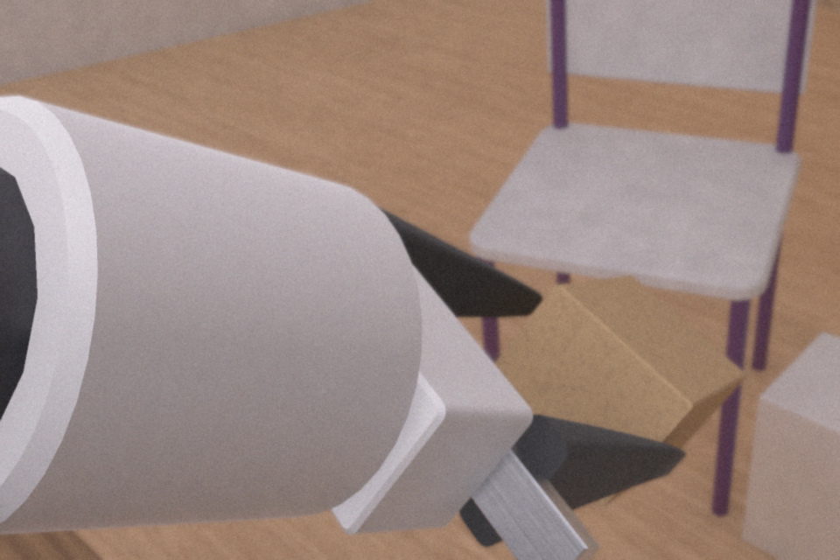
- Tell me the distance from the viewpoint to pixel 552,455. Give it in cm. Roughly is fine. Use a full sentence.
- Relative to the camera, pixel 552,455 sits at a depth of 24 centimetres.
- The box near 618,363 vs pixel 323,548, which is nearer the lens? Use a full sentence.
- Comparing how far the box near 618,363 and pixel 323,548 are from the camera, the nearer is the box near 618,363.
- Estimate how far from the lens pixel 78,261 is. Give it in cm. Roughly is fine. Tell me briefly.
- The depth of pixel 78,261 is 16 centimetres.
- Please verify whether the lens is less than 200 centimetres from pixel 255,9. Return a boolean.
- false
